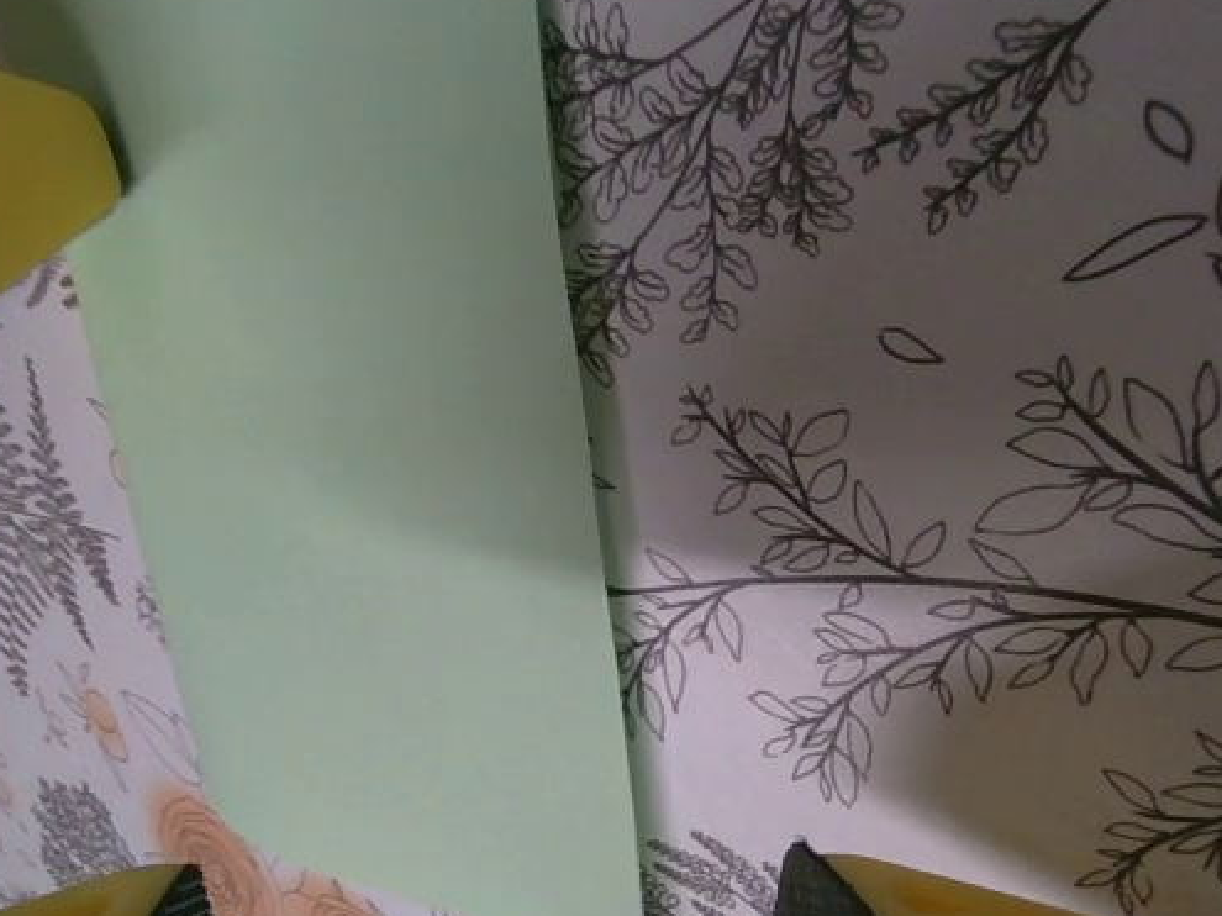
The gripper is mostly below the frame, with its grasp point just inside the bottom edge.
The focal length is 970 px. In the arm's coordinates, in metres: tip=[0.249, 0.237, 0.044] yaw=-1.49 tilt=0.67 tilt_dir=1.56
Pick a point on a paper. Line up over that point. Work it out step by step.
Paper: at (346, 462)
Where the gripper would land: (667, 742)
Offset right in the picture ~ -0.050 m
Offset up in the picture ~ 0.027 m
Picture right, in the arm's axes = (cos(yaw), sin(yaw)) = (cos(-1.49), sin(-1.49)) = (0.081, -0.997)
Picture up, in the arm's axes = (-sin(yaw), cos(yaw)) = (0.997, 0.081)
Move = offset right * picture right + offset up * picture up = -0.050 * (0.081, -0.997) + 0.027 * (0.997, 0.081) = (0.023, 0.052) m
Goal = tip + move = (0.249, 0.237) + (0.023, 0.052) = (0.272, 0.289) m
Length of the move = sqrt(0.023**2 + 0.052**2) = 0.057 m
Lined up before the move (within 0.02 m)? 0.057 >= 0.02, so no
